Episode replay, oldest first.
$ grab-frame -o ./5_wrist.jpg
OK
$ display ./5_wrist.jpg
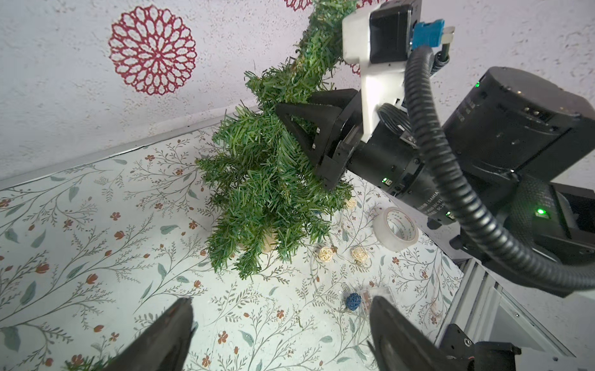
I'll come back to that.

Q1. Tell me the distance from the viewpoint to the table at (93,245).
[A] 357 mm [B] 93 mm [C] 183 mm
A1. [A]

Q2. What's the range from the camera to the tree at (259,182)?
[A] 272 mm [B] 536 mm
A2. [A]

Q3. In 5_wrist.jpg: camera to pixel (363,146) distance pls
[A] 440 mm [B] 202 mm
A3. [B]

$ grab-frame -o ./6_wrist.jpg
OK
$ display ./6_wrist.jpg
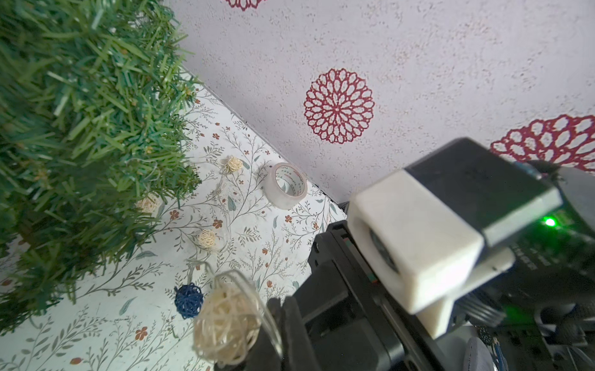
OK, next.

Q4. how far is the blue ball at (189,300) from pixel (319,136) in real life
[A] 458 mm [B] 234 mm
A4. [A]

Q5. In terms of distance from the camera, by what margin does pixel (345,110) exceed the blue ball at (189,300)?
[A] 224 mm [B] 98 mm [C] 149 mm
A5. [A]

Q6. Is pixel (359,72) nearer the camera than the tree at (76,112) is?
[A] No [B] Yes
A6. [A]

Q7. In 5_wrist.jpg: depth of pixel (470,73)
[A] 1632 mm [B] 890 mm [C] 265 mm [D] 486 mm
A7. [D]

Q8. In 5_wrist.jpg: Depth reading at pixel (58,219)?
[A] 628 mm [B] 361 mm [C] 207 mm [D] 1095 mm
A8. [B]

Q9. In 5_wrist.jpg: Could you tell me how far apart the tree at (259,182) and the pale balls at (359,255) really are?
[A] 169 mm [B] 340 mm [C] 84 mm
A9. [B]

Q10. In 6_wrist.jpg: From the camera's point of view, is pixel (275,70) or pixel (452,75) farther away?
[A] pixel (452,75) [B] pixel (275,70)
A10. [B]

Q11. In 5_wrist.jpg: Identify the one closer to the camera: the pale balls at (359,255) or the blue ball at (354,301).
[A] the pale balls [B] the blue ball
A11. [B]

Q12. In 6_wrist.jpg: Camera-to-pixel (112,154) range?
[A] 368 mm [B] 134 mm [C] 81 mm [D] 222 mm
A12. [B]

